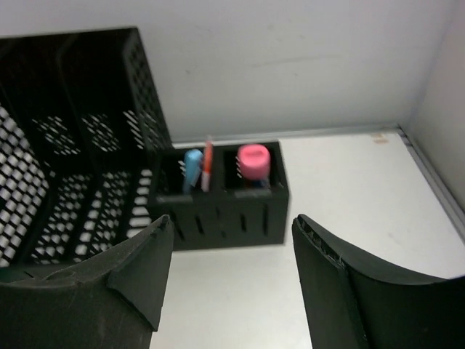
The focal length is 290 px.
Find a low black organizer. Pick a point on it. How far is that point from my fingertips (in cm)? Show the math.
Where the fingertips would meet: at (232, 221), depth: about 14.9 cm
Low black organizer: at (229, 216), depth: about 38.3 cm
Ahead = object depth - fingertip depth = 38.3 - 14.9 = 23.4 cm
Right of the fingertips: about -0.6 cm
Down from the fingertips: about 3.0 cm
Straight-line distance = sqrt(ahead^2 + right^2 + down^2) = sqrt(23.4^2 + (-0.6)^2 + 3.0^2) = 23.6 cm
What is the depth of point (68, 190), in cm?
55.4
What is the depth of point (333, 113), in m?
0.649
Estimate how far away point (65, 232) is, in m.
0.491
